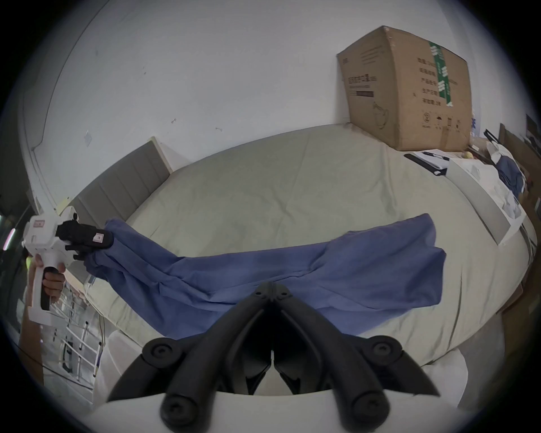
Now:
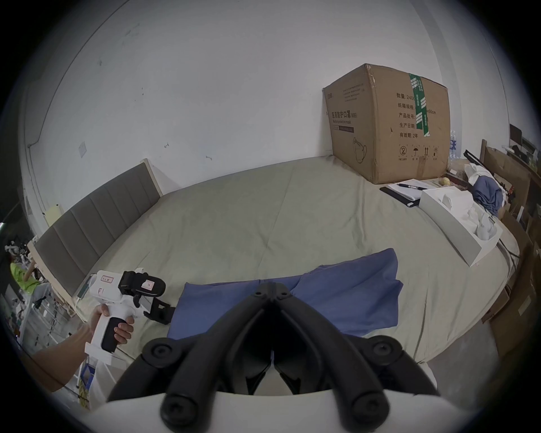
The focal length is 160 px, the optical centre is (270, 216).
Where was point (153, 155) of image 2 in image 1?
[160, 132]
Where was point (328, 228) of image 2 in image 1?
[353, 192]
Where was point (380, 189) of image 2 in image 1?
[405, 155]
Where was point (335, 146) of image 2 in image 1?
[353, 113]
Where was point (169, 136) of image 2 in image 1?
[175, 111]
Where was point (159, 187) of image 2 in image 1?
[168, 164]
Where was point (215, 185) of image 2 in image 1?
[226, 156]
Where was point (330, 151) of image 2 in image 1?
[347, 119]
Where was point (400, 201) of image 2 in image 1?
[427, 168]
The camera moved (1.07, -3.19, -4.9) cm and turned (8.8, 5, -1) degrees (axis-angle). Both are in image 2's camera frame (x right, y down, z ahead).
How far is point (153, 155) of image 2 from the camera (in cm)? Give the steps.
Same point in image 1: (160, 132)
Lens distortion: too large to triangulate
Depth by eye ≈ 108.6 cm
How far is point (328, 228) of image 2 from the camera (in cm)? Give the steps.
Same point in image 1: (353, 192)
Lens distortion: too large to triangulate
Depth by eye ≈ 41.7 cm
